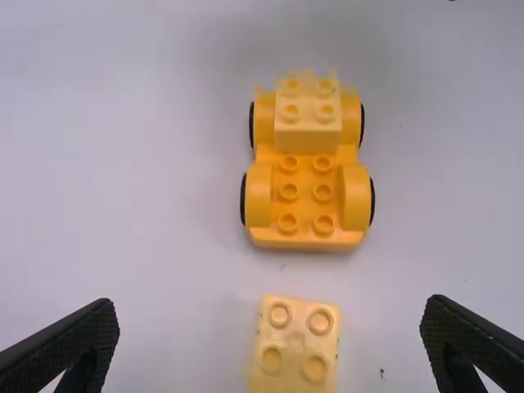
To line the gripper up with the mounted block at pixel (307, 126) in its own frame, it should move 0.7 inches to the right and 1.5 inches up.
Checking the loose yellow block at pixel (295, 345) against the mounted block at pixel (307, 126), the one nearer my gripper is the loose yellow block.
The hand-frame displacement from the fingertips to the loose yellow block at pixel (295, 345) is 0.4 inches to the right, 1.2 inches down and 0.5 inches forward.
